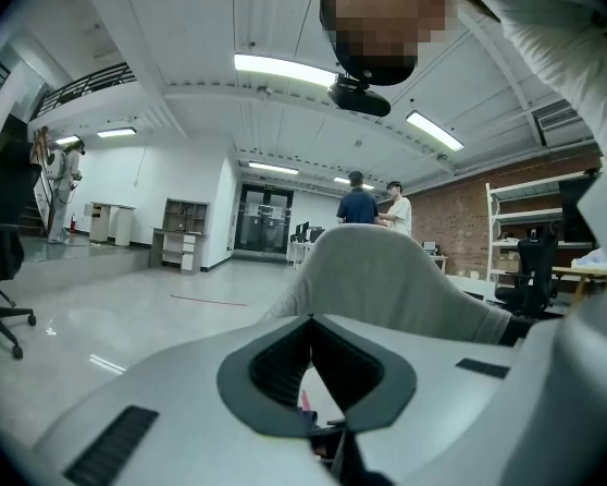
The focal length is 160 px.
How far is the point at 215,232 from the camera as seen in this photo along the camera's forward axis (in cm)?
320.1

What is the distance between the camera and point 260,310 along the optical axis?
1.778 m

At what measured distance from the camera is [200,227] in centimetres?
281.2

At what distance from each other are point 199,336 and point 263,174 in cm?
423.5

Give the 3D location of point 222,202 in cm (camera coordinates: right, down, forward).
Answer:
(-180.6, -89.2, 335.5)

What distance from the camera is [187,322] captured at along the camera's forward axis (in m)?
1.203

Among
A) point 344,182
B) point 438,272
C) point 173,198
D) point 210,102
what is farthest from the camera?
point 344,182

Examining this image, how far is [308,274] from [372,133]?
3.016 m

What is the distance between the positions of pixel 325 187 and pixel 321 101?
9.402ft

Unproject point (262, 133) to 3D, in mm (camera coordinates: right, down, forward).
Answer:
(-872, -2289, 2967)

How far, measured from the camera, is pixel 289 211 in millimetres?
4863

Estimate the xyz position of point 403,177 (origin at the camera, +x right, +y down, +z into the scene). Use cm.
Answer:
(284.8, -186.5, 400.5)

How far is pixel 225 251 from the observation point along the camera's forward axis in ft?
13.568

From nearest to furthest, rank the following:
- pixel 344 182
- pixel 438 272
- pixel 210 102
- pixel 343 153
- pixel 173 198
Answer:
1. pixel 438 272
2. pixel 210 102
3. pixel 173 198
4. pixel 343 153
5. pixel 344 182

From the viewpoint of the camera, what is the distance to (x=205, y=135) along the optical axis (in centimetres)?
278.2

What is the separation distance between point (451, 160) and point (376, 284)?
4.382 m

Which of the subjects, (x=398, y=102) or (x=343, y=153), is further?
(x=343, y=153)

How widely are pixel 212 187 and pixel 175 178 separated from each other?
2.783 ft

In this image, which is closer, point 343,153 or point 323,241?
point 323,241

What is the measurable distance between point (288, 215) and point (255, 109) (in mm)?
3033

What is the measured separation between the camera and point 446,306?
27.5 cm

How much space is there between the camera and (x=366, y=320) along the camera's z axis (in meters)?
0.300

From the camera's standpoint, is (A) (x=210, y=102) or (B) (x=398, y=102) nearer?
(B) (x=398, y=102)
